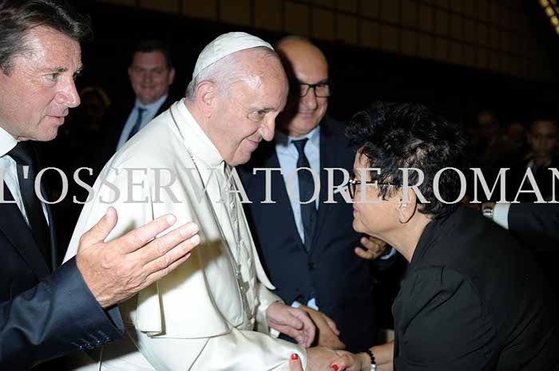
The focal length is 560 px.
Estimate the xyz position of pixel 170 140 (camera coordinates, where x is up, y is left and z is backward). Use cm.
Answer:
(16, 39, -201)

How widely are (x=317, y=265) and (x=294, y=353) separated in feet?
2.74

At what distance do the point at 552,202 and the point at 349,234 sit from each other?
1.05 meters

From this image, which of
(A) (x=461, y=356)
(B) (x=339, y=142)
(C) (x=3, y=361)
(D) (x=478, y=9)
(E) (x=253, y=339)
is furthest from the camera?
(D) (x=478, y=9)

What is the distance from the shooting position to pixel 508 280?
1615 mm

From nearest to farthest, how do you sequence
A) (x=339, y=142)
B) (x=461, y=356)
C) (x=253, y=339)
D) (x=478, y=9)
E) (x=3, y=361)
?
(x=3, y=361) < (x=461, y=356) < (x=253, y=339) < (x=339, y=142) < (x=478, y=9)

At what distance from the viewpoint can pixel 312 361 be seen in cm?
190

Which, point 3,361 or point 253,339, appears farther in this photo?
point 253,339

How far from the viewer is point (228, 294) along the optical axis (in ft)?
6.31

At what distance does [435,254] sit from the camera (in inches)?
66.0

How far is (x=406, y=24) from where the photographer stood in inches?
390

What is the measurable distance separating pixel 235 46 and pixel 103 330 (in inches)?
44.9

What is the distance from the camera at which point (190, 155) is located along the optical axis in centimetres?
205

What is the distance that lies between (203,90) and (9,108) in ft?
2.16

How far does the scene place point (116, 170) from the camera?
6.04 feet

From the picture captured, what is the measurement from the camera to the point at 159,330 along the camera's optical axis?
1633mm

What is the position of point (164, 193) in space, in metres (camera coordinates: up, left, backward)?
(-0.03, 0.37, -1.82)

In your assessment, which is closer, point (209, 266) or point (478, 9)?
point (209, 266)

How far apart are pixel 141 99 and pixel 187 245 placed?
3.28m

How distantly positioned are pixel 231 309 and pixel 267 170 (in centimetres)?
93

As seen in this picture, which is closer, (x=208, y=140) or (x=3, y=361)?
(x=3, y=361)

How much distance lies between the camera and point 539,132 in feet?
19.3

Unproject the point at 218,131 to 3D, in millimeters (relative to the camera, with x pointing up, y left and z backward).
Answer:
(197, 221, -2039)
